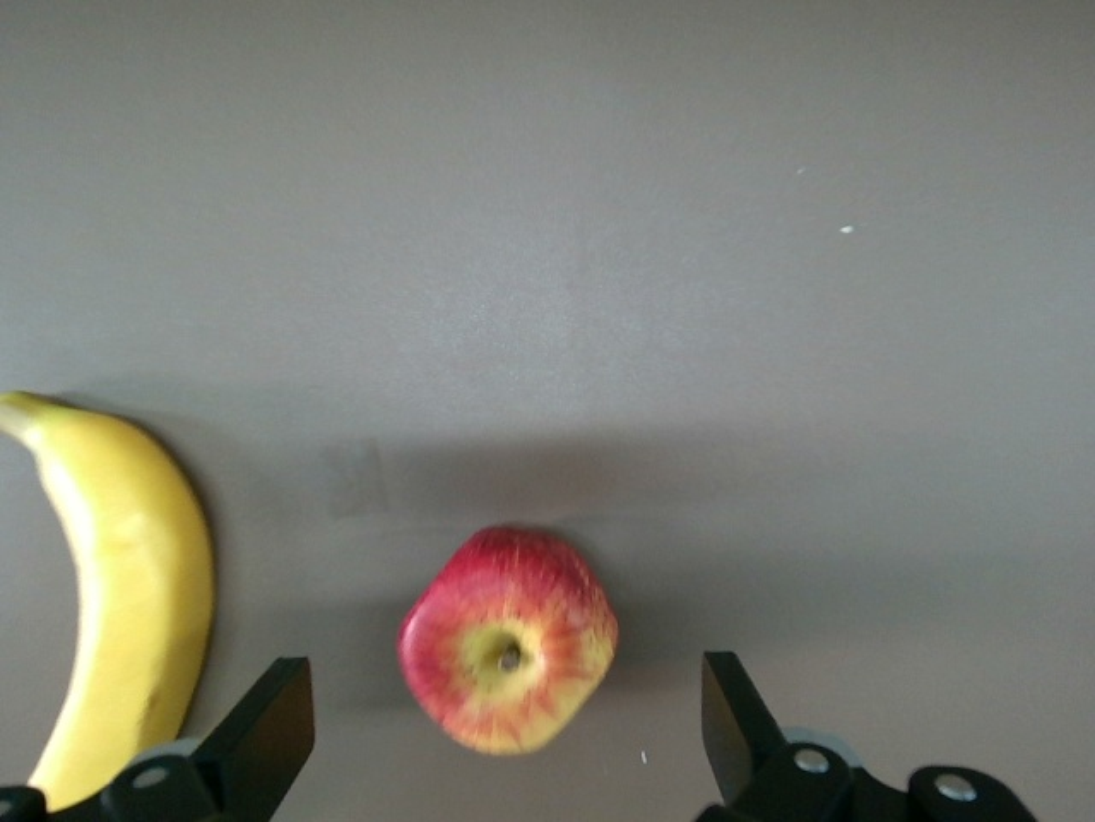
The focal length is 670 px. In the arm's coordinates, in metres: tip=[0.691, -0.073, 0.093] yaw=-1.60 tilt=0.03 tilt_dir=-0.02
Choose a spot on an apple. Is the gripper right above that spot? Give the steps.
Apple: pixel (507, 643)
Where the gripper would land: (520, 608)
Offset right in the image: about -0.005 m
Offset up in the image: about -0.013 m
Image right, in the arm's axes = (cos(yaw), sin(yaw)) = (cos(-1.60), sin(-1.60)) = (-0.029, -1.000)
Image up, in the arm's axes = (-sin(yaw), cos(yaw)) = (1.000, -0.029)
Move = offset right * image right + offset up * image up = -0.005 * (-0.029, -1.000) + (-0.013) * (1.000, -0.029) = (-0.013, 0.005) m
Target = tip + move = (0.691, -0.073) + (-0.013, 0.005) = (0.678, -0.068) m
Length of the move = sqrt((-0.013)^2 + 0.005^2) = 0.014 m
Lined up (within 0.02 m)? 0.014 < 0.02, so yes
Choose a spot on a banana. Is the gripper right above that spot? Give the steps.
Banana: pixel (124, 584)
Where the gripper would land: (520, 608)
Offset right in the image: about -0.139 m
Offset up in the image: about 0.003 m
Image right, in the arm's axes = (cos(yaw), sin(yaw)) = (cos(-1.60), sin(-1.60)) = (-0.029, -1.000)
Image up, in the arm's axes = (-sin(yaw), cos(yaw)) = (1.000, -0.029)
Move = offset right * image right + offset up * image up = -0.139 * (-0.029, -1.000) + 0.003 * (1.000, -0.029) = (0.007, 0.139) m
Target = tip + move = (0.691, -0.073) + (0.007, 0.139) = (0.698, 0.066) m
Length of the move = sqrt(0.007^2 + 0.139^2) = 0.139 m
Lined up (within 0.02 m)? 0.139 >= 0.02, so no
